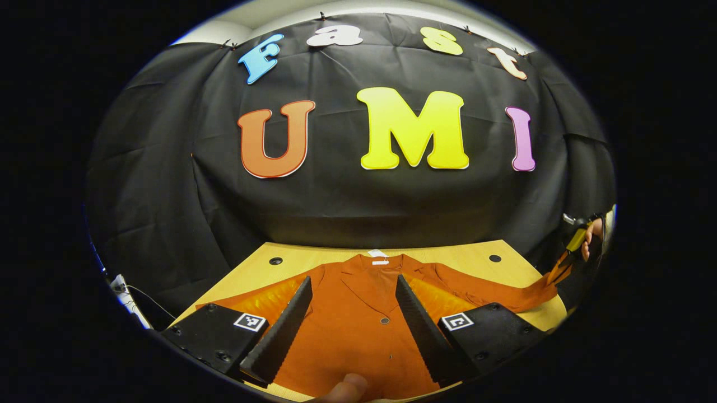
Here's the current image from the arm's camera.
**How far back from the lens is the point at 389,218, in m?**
0.582

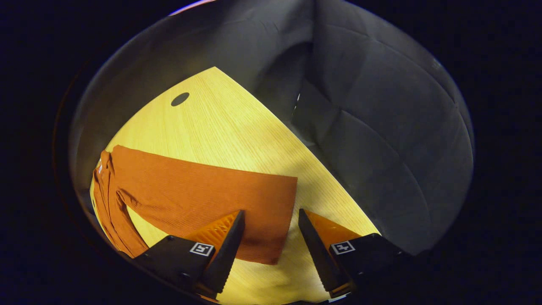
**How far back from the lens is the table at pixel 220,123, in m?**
0.178

